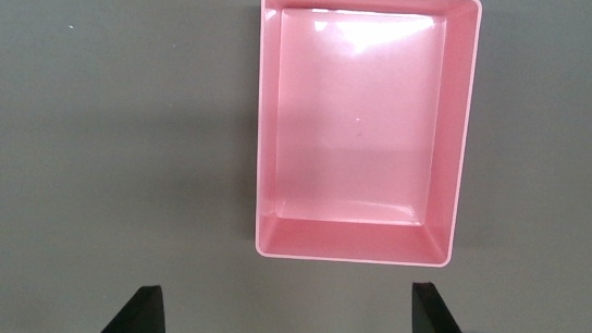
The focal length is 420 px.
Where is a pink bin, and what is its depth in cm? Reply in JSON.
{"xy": [368, 70], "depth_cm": 57.0}
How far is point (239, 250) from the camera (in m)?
0.630
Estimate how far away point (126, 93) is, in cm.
58.9
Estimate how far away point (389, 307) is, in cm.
63.9
